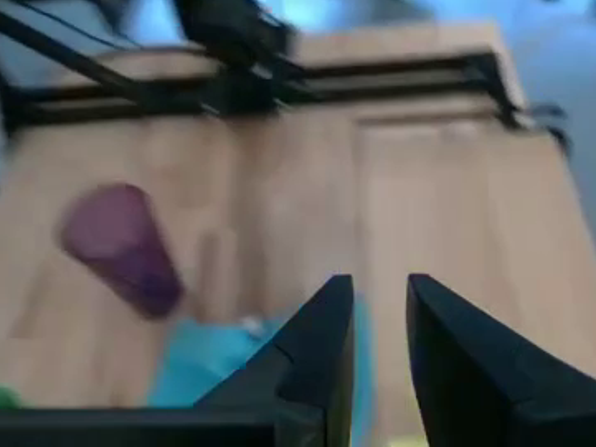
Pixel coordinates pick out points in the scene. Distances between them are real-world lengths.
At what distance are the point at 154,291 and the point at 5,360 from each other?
199mm

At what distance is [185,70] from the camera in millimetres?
871

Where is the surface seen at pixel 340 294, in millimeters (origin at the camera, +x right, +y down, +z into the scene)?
(8, 12, 94)

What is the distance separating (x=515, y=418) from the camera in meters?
0.057

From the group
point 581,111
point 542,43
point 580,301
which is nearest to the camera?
point 580,301

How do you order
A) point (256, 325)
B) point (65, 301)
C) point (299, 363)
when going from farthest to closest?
point (65, 301) → point (256, 325) → point (299, 363)

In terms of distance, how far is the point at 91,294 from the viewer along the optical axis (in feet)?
2.153

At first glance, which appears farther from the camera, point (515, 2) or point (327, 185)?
point (515, 2)

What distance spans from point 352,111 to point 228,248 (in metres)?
0.281

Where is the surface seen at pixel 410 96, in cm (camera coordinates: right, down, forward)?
(16.9, -19.1, 78.6)

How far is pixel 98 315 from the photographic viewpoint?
639mm

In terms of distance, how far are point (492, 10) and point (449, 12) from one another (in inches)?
7.16

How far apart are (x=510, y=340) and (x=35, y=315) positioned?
26.48 inches

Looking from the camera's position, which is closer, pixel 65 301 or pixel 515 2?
pixel 65 301

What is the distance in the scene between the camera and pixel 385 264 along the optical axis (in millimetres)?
461

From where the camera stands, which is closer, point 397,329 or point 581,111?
point 397,329

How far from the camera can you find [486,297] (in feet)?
1.414

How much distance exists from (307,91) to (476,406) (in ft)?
2.482

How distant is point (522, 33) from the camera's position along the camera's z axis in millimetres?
2088

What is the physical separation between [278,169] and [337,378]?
26.58 inches

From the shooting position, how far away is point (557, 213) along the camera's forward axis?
1.531ft

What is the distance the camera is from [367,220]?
491 millimetres

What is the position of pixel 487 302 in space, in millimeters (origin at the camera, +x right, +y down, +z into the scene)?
(155, 65, 428)
